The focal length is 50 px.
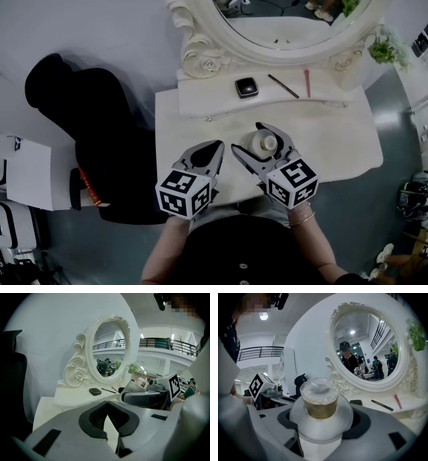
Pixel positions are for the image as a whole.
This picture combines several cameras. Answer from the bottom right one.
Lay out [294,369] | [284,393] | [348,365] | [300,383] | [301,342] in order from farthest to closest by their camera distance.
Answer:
[284,393] → [294,369] → [301,342] → [300,383] → [348,365]

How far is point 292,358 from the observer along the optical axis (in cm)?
98.0

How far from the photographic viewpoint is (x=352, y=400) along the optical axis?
0.775 feet

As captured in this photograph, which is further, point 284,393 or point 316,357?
point 284,393

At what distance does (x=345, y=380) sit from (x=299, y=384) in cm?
68.4

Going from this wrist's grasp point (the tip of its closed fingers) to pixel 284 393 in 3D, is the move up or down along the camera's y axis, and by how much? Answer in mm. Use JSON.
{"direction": "down", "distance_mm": 450}

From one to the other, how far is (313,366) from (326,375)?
0.774 feet

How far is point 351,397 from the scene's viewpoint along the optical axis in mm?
277

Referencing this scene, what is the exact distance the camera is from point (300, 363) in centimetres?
84.5

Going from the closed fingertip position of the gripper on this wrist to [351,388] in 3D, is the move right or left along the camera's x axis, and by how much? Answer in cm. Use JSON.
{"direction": "right", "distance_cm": 18.0}

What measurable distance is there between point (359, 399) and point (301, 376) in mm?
684

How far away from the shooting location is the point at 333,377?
0.341 metres

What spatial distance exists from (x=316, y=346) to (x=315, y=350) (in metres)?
0.056

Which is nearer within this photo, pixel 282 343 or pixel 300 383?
pixel 300 383

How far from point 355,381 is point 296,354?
1161mm

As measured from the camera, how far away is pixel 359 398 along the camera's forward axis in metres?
0.244

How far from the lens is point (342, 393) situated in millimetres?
306

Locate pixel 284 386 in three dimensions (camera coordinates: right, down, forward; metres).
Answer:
(-1.149, 0.253, 1.278)

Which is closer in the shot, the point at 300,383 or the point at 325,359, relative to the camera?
the point at 325,359

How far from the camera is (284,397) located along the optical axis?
14.2 centimetres

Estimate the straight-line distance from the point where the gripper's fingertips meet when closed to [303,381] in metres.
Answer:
0.539

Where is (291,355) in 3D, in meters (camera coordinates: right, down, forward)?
(-0.710, -0.506, 0.971)

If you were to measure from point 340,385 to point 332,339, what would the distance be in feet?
1.119

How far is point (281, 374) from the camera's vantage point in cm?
118.3

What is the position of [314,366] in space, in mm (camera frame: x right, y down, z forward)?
(-108, -138, 592)

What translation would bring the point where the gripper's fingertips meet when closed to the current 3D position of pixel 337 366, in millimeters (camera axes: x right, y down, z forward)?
(96, -126, 194)

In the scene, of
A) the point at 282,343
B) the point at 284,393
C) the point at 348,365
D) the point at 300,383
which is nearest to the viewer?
the point at 348,365
